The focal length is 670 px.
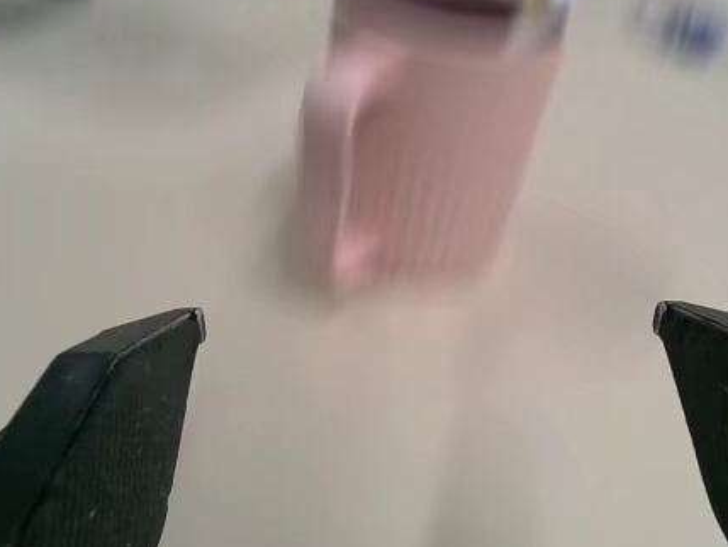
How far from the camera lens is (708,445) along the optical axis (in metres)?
0.085

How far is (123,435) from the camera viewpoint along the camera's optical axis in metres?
0.074

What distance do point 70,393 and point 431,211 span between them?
163 millimetres

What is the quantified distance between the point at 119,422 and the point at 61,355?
0.033 feet

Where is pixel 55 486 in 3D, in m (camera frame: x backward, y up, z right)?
(-0.060, -0.019, -0.027)

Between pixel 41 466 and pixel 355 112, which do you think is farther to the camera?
pixel 355 112

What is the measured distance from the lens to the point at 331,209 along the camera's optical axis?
0.203m

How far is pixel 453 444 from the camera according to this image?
199mm

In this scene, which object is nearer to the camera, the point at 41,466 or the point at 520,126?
the point at 41,466

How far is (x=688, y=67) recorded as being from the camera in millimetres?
516

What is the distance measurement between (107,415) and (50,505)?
0.012 meters

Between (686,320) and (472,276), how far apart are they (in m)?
0.168

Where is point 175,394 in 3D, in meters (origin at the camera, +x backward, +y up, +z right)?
(-0.093, -0.017, -0.026)

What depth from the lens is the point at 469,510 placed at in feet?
0.594

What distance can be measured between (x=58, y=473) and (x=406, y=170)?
162mm

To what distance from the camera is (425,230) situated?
0.737 feet

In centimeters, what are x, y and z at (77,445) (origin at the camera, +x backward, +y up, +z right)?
(-6.4, -1.6, -2.7)

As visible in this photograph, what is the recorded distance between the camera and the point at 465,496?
0.605ft

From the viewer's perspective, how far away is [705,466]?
86 millimetres

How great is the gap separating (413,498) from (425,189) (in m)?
0.094
